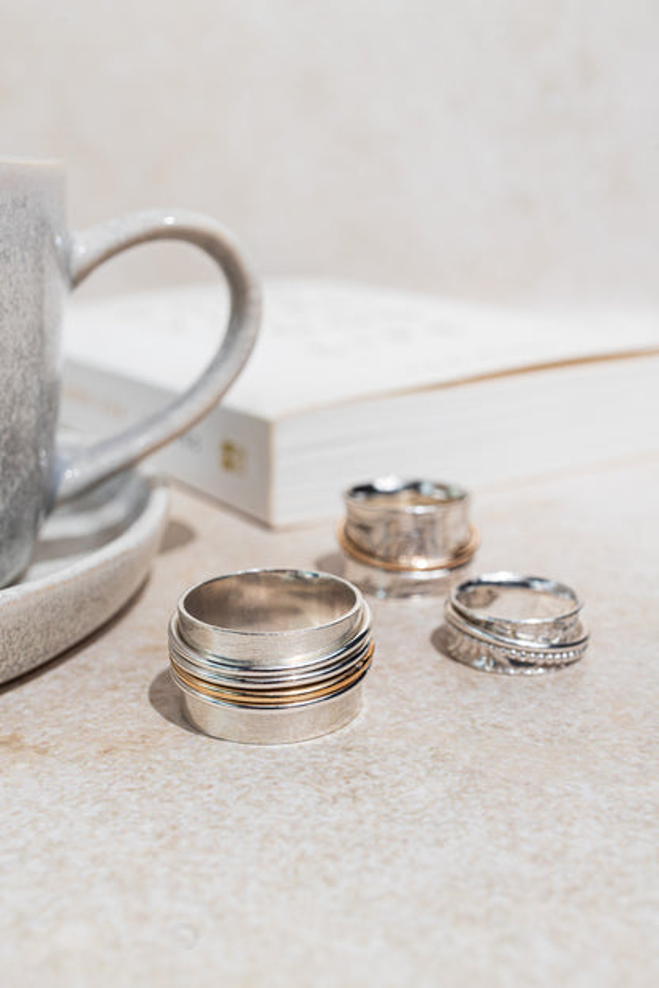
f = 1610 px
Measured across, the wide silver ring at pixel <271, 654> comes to 2.4 cm.
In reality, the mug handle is 3.7 cm wide.
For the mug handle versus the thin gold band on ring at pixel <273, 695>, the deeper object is the mug handle.
